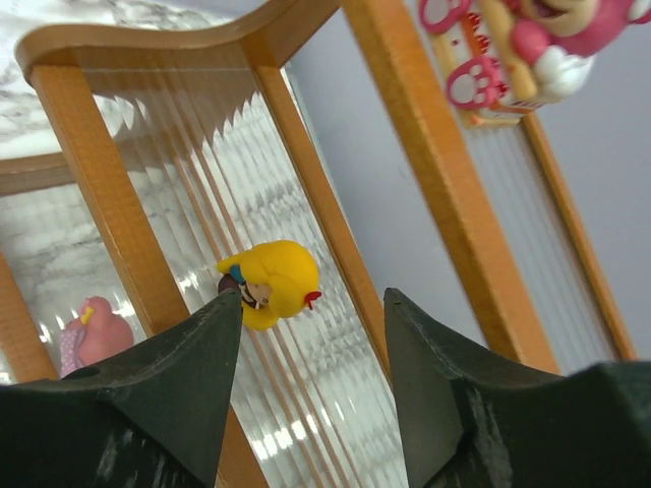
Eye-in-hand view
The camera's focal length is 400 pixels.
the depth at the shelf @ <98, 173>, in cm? 17.8 cm
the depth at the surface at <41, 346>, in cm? 25.6 cm
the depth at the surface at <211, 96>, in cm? 26.5 cm
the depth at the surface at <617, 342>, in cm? 16.8 cm
